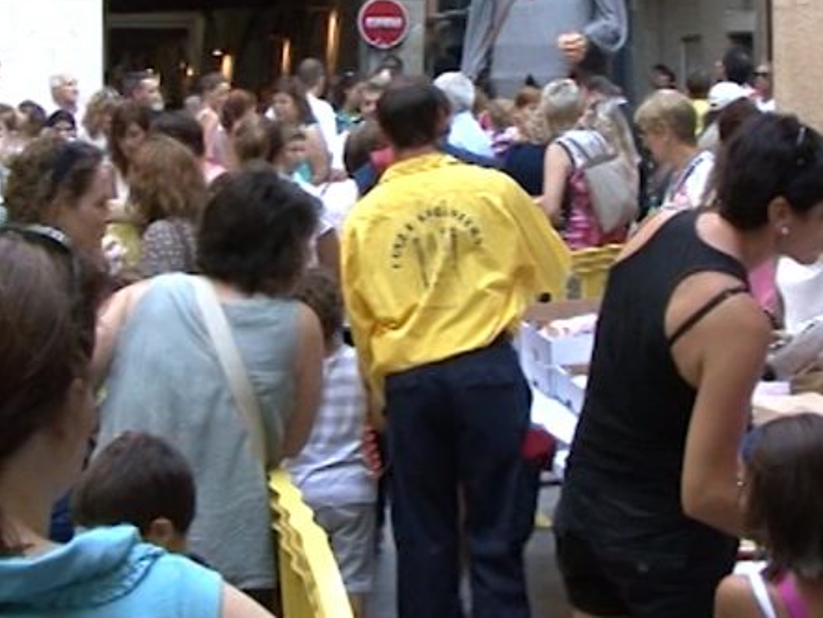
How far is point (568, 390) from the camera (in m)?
6.473
